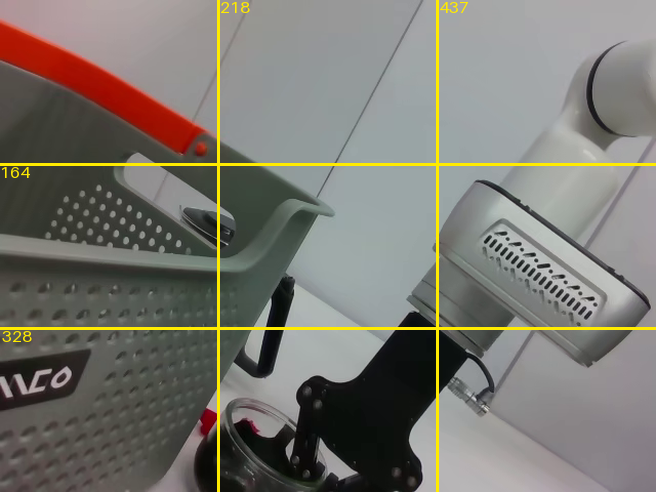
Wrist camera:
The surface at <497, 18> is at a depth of 88 centimeters.
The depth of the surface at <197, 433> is 45 centimeters.
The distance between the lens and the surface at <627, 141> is 83 centimeters.
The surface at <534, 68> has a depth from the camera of 86 centimeters.
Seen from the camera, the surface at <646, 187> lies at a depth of 82 centimeters.
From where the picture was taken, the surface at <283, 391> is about 59 centimeters away.
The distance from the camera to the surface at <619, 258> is 83 centimeters.
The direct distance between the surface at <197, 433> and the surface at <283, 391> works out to 15 centimeters.
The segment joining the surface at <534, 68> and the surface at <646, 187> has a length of 22 centimeters.
